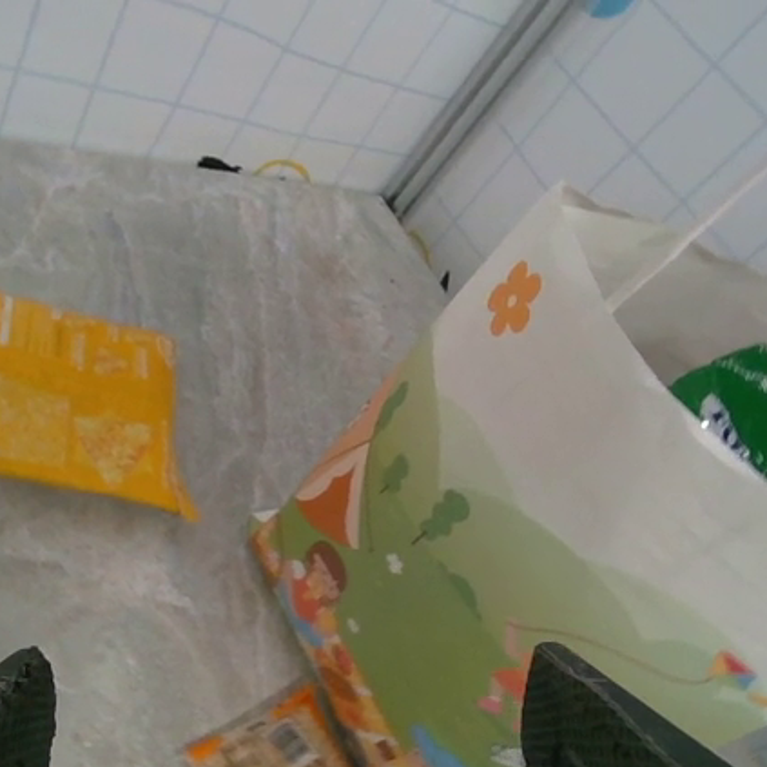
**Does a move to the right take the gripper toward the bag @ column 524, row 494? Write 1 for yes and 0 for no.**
1

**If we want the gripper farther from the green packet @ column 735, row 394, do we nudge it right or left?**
left

